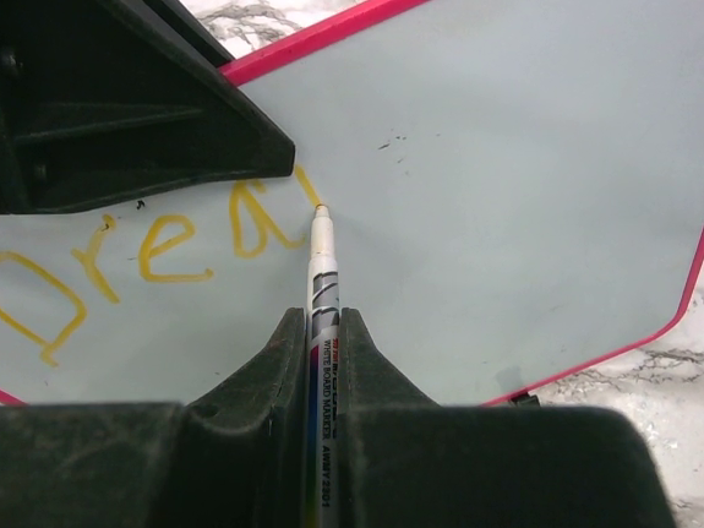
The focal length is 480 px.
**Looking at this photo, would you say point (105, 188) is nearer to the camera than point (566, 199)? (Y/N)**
Y

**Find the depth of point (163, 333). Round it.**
0.21 m

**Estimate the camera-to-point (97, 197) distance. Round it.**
0.14 m

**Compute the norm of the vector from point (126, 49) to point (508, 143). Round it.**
0.13 m

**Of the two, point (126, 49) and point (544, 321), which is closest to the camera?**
point (126, 49)

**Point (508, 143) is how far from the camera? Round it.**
0.18 m

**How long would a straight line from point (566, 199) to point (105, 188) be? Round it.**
0.18 m

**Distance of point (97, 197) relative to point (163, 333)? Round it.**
0.09 m

